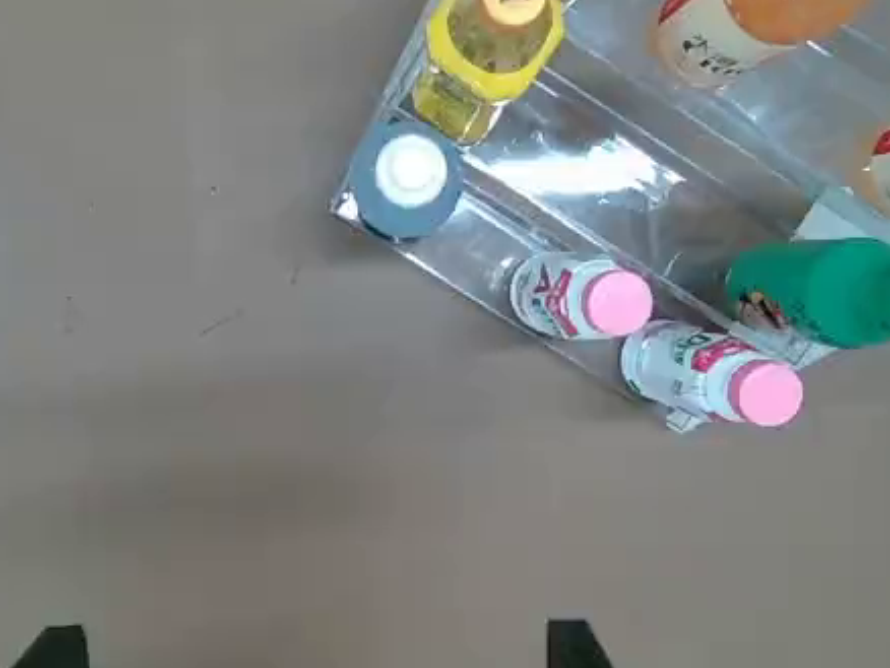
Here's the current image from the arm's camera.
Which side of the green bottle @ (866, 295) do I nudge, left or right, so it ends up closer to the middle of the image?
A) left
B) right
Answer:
B
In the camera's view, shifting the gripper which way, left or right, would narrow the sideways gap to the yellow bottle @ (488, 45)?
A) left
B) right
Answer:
B
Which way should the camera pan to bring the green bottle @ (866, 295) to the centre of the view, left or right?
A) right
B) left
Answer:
A
